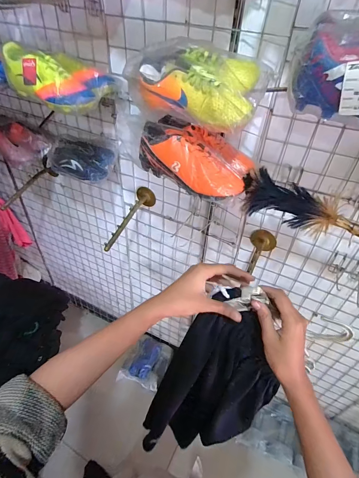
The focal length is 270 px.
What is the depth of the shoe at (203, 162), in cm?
59.5
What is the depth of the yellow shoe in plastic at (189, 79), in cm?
50.6
